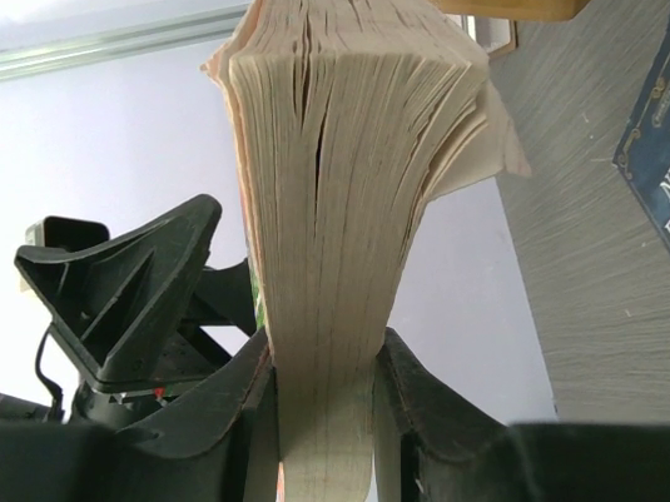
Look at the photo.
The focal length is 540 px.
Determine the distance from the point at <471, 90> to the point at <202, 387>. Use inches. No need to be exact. 3 inches
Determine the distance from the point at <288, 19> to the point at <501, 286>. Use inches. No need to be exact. 28 inches
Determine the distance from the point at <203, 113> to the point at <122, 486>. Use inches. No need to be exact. 32 inches
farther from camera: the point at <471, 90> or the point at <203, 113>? the point at <203, 113>
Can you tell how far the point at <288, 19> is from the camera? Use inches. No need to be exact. 4 inches
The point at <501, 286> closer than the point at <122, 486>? no
